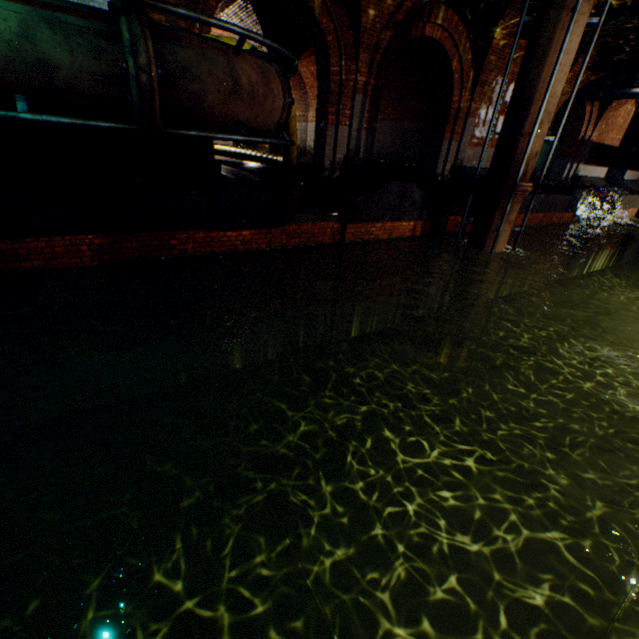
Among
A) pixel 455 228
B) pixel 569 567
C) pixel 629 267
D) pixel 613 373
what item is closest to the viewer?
pixel 569 567

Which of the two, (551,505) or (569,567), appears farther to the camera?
(551,505)

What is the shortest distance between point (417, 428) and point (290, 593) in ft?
15.4

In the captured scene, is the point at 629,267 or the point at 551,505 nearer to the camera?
the point at 551,505

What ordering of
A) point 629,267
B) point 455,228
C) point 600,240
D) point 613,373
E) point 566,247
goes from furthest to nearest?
point 629,267 > point 600,240 > point 566,247 > point 613,373 > point 455,228

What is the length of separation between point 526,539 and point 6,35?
32.8ft

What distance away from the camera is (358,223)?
8078mm

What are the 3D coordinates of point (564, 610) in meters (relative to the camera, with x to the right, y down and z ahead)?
(3.88, 4.61, 5.06)

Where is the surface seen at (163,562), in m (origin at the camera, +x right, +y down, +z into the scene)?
(-2.56, 3.98, 5.23)

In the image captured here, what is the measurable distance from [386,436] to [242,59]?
7.73m

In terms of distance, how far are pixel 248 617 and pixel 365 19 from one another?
12.2m

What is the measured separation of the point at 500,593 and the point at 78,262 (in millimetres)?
8983

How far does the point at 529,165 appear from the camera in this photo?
7.68 meters

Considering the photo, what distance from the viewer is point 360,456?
24.1ft

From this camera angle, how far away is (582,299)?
1656 cm

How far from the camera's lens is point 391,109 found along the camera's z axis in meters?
13.9

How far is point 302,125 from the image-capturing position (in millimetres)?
19969

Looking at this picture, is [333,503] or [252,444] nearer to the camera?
[333,503]

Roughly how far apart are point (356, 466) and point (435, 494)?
1.73 meters

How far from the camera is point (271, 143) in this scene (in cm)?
454

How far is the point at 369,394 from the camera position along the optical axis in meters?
8.88

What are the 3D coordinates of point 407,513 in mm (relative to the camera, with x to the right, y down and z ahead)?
(1764, 3877, 6379)

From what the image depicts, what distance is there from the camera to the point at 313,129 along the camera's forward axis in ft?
62.6
